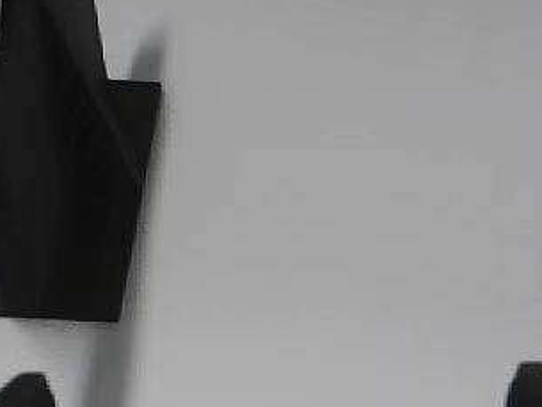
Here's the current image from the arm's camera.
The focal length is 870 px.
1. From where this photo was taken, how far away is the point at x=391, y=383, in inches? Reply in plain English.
The range from the camera to the point at x=391, y=383 is 14.6 inches.
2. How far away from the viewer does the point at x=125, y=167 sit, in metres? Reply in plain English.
The z-distance from the camera to the point at x=125, y=167 is 0.425 metres.
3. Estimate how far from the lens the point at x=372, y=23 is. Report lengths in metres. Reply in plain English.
The estimated depth of the point at x=372, y=23 from the camera is 0.530 metres.
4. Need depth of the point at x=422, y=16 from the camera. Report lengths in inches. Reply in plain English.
The point at x=422, y=16 has a depth from the camera of 21.1 inches.
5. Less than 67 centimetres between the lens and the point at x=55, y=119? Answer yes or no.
yes
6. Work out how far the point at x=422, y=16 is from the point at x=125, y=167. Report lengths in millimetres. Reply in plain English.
The distance of the point at x=422, y=16 from the point at x=125, y=167 is about 219 millimetres.
